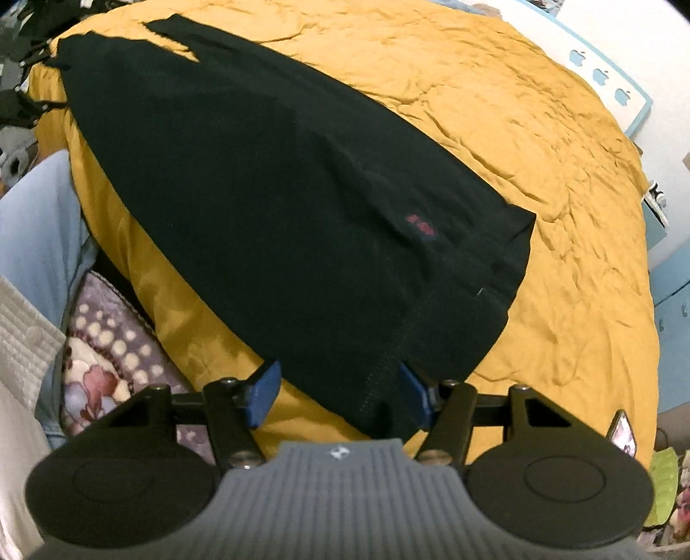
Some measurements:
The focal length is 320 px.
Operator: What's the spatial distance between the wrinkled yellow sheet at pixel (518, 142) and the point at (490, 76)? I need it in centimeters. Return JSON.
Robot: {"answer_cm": 55.2}
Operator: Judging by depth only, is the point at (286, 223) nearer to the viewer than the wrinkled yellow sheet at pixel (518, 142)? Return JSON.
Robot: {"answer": true}
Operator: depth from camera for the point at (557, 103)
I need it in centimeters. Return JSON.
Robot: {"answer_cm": 93.2}
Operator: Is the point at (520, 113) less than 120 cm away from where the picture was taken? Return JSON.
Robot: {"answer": true}
